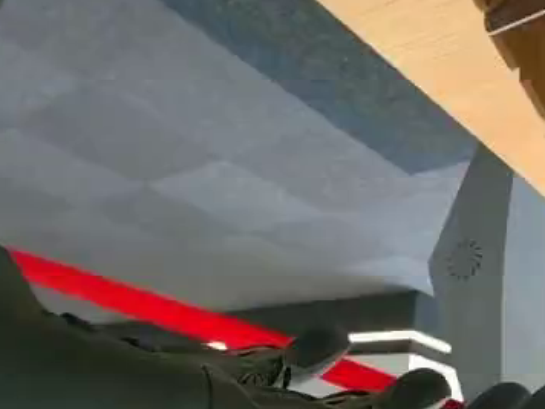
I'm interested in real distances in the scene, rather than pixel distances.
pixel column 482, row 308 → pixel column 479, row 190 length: 0.27 m
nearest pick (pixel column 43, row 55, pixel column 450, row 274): pixel column 450, row 274
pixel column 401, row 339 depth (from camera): 3.39 m
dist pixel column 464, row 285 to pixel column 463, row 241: 0.10 m
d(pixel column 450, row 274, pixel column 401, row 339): 2.10 m
